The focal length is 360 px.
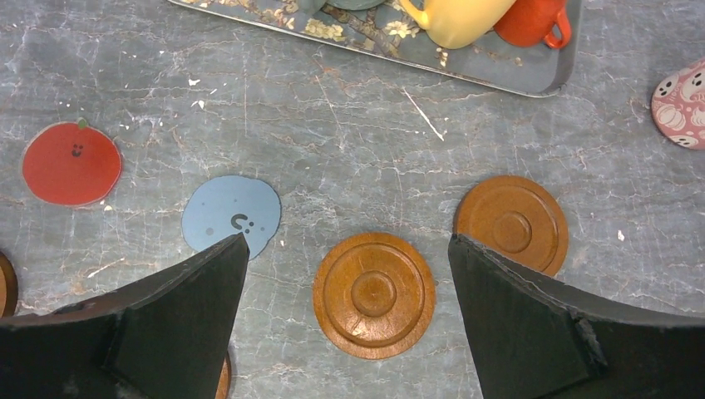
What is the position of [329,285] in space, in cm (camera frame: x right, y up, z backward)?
(-1.9, -7.5, -31.7)

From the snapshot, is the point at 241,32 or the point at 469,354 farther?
the point at 241,32

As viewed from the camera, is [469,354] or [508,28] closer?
[469,354]

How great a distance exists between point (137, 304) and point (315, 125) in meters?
0.29

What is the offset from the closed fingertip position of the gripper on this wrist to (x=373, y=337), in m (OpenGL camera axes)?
(0.022, -0.102, -0.163)

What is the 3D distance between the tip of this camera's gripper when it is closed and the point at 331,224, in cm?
18.8

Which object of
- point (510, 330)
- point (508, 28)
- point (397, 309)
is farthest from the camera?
point (508, 28)

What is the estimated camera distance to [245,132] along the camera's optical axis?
348mm

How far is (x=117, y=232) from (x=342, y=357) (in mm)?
231

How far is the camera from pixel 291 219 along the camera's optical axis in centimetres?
33.5

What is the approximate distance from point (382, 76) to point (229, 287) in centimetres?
29.9

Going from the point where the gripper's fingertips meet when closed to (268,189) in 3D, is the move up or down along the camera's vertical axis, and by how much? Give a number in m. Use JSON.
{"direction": "up", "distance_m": 0.027}

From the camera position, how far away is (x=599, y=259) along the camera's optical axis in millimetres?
348

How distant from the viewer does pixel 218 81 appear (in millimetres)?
356

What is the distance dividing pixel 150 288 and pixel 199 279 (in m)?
0.02

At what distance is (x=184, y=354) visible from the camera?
0.308ft

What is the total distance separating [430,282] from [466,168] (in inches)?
4.69

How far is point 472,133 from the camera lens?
364 mm

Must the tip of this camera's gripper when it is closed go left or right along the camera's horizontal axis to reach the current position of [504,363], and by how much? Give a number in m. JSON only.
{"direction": "right", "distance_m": 0.043}

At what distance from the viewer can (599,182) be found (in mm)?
364

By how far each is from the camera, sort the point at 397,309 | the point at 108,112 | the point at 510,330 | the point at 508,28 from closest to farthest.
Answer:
the point at 510,330, the point at 397,309, the point at 108,112, the point at 508,28

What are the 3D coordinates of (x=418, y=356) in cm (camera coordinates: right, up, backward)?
(6.1, -13.9, -32.0)

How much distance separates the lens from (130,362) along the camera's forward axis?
0.233 feet

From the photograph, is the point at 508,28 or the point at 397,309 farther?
the point at 508,28

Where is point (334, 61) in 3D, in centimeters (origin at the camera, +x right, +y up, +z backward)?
(-1.7, 14.3, -36.9)

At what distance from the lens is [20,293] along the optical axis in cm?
30.7

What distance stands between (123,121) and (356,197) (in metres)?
0.23
